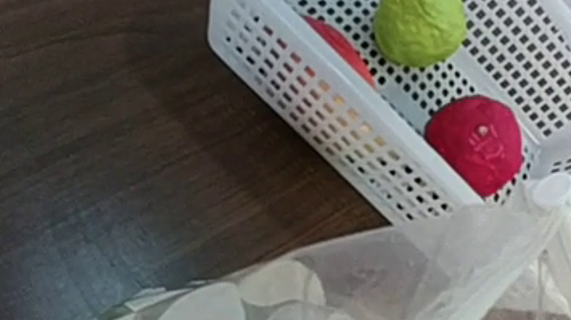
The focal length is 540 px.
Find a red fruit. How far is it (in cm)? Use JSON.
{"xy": [476, 134], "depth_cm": 35.0}
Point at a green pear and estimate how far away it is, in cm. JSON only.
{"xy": [420, 16], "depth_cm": 37.2}
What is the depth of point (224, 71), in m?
0.340
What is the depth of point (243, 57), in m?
0.316
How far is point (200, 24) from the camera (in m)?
0.344
